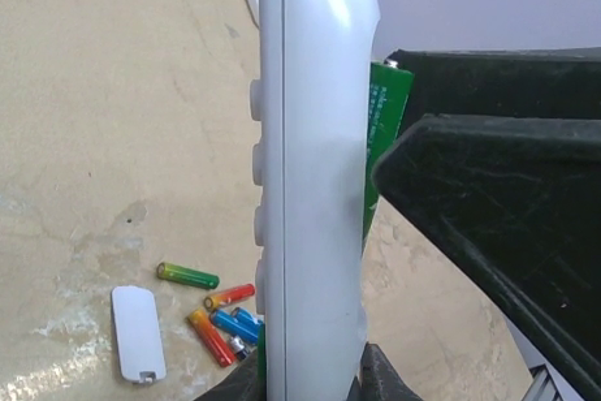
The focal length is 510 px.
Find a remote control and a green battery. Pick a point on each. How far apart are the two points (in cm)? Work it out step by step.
Remote control: pixel (319, 5), depth ≈ 7.4 cm
Green battery: pixel (174, 272), depth ≈ 33.5 cm
Gap in the image plane ≈ 11.8 cm
Depth gap = 33.5 − 7.4 = 26.1 cm
Straight-line distance = √(gap in the image plane² + depth gap²) = √(11.8² + 26.1²) = 28.6 cm
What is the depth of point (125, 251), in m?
0.321
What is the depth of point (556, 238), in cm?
7.9
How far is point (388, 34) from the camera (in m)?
0.832
